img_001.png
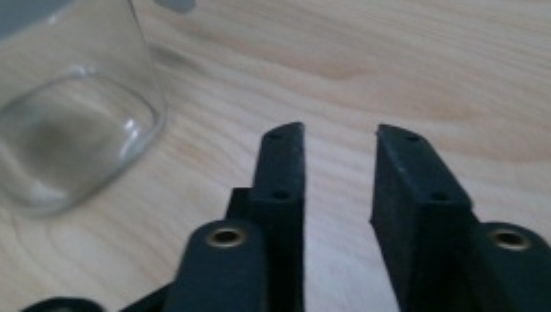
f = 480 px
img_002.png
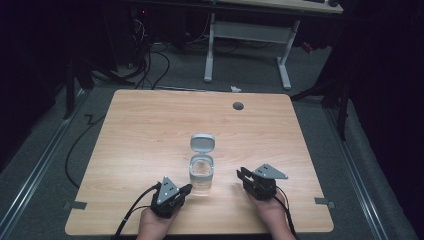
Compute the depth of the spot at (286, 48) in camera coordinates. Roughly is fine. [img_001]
23 cm

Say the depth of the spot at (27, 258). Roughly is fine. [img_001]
17 cm

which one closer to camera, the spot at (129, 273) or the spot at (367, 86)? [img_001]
the spot at (129, 273)

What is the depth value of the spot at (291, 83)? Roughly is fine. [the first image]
21 cm

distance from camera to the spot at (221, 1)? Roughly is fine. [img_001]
26 cm

